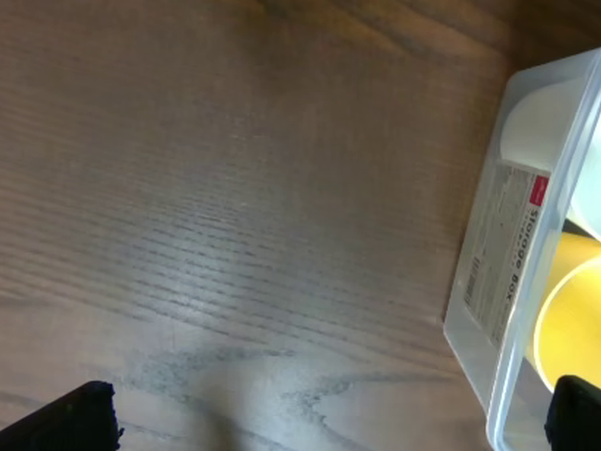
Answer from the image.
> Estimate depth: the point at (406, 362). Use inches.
Its depth is about 11.6 in.
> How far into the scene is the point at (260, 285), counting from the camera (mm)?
About 278 mm.
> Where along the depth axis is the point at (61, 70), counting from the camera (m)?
Roughly 0.244 m from the viewpoint.
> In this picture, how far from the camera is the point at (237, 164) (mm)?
About 260 mm.
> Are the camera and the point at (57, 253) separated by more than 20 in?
No
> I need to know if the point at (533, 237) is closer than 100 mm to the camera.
No
